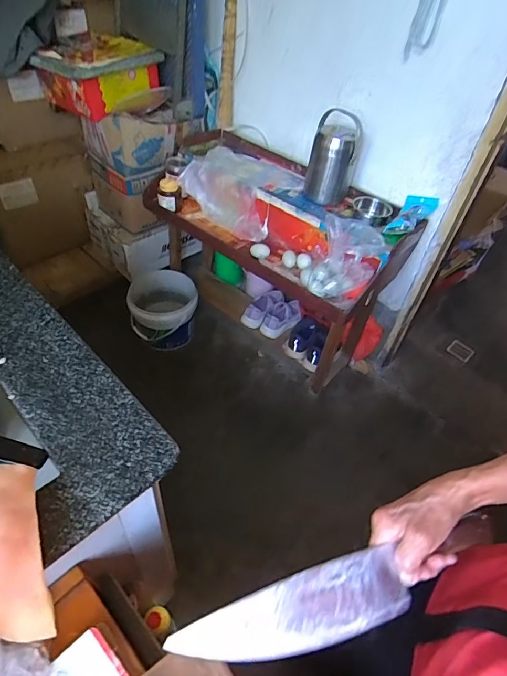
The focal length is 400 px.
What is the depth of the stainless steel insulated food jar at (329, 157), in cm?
124.9
